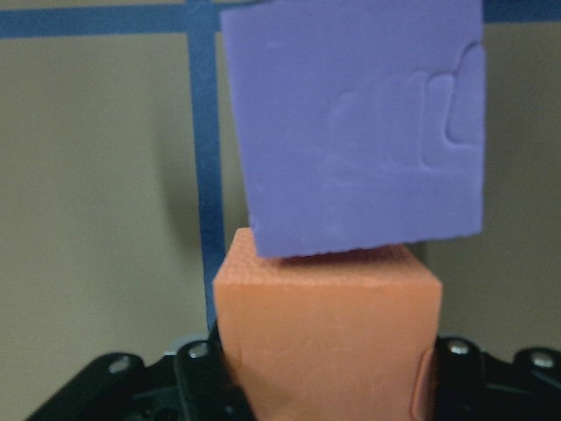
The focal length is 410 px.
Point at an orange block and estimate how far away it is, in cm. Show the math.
Location: (328, 335)
Opposite edges: (219, 321), (433, 344)
Span in the image = sqrt((433 - 219)**2 + (344 - 321)**2) = 215 px
Real span ~ 5.7 cm
Depth = focal length * real span / span in the image = 410 * 5.7 / 215 = 10.9 cm
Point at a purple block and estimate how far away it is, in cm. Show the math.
Location: (359, 94)
Opposite edges: (237, 131), (483, 113)
Span in the image = sqrt((483 - 237)**2 + (131 - 113)**2) = 247 px
Real span ~ 5.7 cm
Depth = focal length * real span / span in the image = 410 * 5.7 / 247 = 9.5 cm
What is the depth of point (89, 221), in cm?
17.0
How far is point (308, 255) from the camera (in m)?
0.122
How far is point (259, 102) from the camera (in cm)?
9.4
